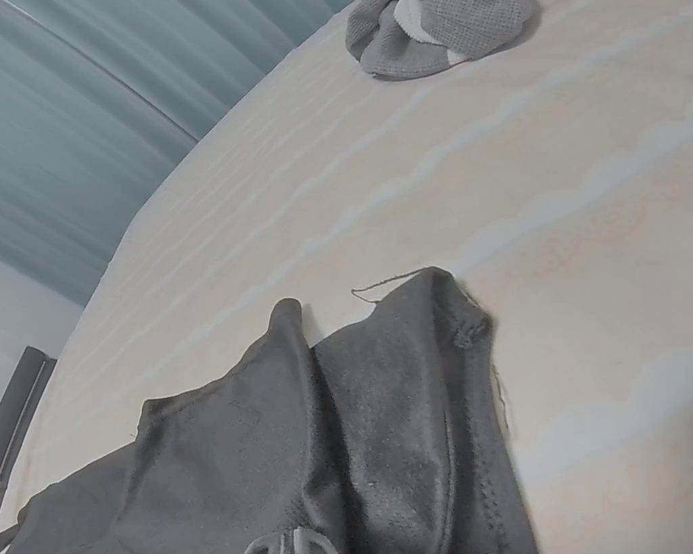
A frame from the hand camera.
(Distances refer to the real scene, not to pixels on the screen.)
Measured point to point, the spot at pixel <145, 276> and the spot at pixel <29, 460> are 496 millimeters apart.
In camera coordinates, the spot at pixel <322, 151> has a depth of 303 millimeters.
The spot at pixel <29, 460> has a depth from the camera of 470 millimeters.
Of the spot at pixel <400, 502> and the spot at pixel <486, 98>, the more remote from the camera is the spot at pixel <486, 98>.
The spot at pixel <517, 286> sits 121 millimeters from the camera.
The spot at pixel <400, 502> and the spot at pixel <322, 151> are 279 millimeters apart.
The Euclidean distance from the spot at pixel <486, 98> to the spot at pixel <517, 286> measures 137 millimeters.
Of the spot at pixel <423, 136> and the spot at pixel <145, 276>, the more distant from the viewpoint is the spot at pixel <145, 276>.
